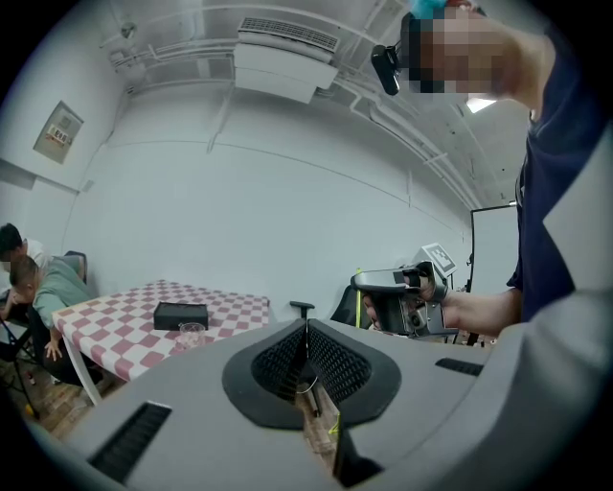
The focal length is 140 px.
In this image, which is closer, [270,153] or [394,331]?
[394,331]

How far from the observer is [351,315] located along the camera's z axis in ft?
3.723

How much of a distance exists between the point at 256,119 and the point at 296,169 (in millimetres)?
787

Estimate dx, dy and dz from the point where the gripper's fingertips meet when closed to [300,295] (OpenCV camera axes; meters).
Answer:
(-0.067, 0.419, 1.210)

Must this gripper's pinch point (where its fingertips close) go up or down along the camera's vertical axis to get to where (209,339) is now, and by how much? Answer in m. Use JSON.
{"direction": "down", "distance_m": 0.341}

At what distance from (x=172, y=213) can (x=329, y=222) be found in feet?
4.913

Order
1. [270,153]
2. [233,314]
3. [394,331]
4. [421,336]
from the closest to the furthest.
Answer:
[421,336] < [394,331] < [233,314] < [270,153]

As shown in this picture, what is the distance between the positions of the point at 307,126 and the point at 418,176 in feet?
6.364

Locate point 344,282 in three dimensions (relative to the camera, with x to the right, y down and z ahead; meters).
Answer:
(0.393, 0.381, 1.452)

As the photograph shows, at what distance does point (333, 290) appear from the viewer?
1416mm

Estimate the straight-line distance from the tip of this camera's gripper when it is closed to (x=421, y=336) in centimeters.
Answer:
18.7

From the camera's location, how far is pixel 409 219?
1.790 m

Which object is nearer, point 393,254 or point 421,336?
point 421,336

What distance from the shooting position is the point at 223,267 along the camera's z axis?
1143mm

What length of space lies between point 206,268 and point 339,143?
6.462 ft

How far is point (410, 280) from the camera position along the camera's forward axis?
0.626 ft

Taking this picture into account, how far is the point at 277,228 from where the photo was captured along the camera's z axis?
128.3cm

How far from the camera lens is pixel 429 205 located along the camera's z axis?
1982 millimetres

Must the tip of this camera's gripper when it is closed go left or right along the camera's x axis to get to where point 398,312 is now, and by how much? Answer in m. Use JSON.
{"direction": "right", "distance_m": 0.141}

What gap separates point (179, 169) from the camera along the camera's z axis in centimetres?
103.5

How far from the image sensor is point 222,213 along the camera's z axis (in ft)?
3.789

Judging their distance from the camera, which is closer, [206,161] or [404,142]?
[206,161]

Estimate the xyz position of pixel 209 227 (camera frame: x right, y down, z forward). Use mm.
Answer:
(-848, -158, 1119)

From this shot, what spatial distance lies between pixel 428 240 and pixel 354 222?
1498mm

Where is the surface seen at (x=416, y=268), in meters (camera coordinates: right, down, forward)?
(0.171, 0.036, 0.193)

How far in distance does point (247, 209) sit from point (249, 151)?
0.620 metres

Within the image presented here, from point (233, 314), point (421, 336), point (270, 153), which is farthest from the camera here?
point (270, 153)
